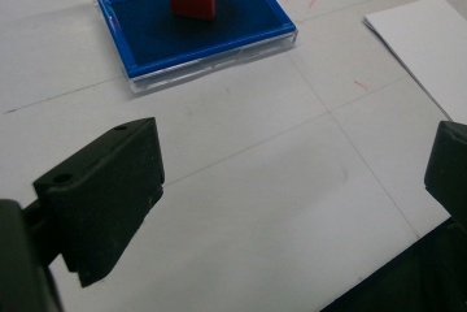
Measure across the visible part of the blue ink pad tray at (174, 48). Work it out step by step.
True size ≈ 13.3 cm
Opposite edges: (116, 46), (291, 46)
Size in pixels = 291 - 116 = 175 px
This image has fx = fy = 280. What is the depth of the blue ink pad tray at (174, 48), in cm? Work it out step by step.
Distance from the camera = focal length * true size / size in pixels = 280 * 13.3 / 175 = 21.3 cm
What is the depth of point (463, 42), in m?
0.270
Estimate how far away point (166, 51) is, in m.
0.199
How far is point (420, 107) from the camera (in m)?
0.228
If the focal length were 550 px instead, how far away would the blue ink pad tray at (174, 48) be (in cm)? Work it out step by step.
Distance from the camera = focal length * true size / size in pixels = 550 * 13.3 / 175 = 41.8 cm
